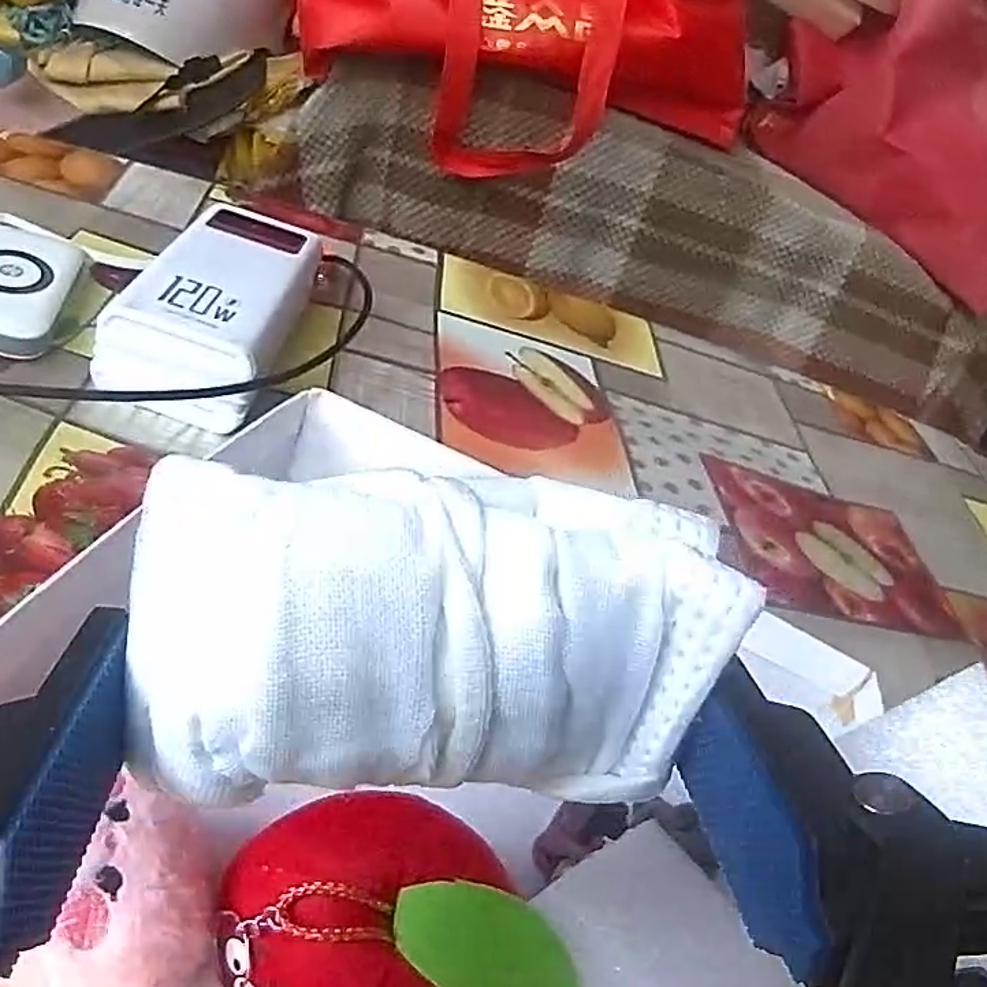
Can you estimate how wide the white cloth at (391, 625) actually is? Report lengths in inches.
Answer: roughly 1.5in
